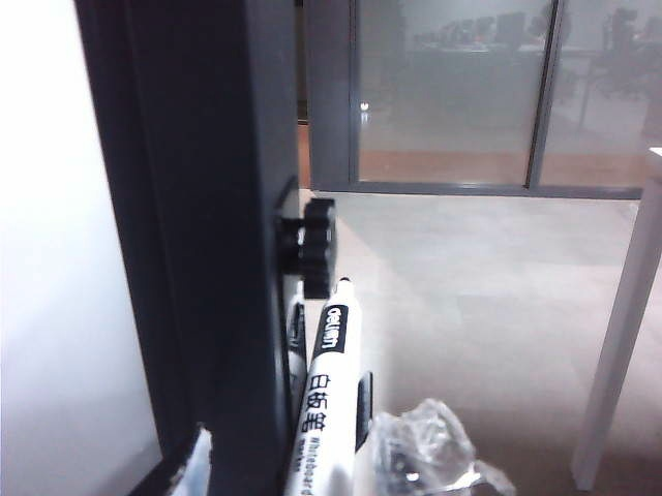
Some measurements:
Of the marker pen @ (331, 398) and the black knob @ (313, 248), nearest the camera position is the black knob.
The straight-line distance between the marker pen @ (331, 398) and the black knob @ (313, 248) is 0.04 metres.
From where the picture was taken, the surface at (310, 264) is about 0.09 metres away.
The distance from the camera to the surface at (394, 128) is 2.49 metres.
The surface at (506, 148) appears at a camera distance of 2.49 metres.
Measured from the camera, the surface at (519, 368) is 1.35 metres away.
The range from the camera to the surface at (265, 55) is 0.08 metres.
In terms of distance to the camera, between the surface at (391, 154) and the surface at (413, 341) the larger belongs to the surface at (391, 154).
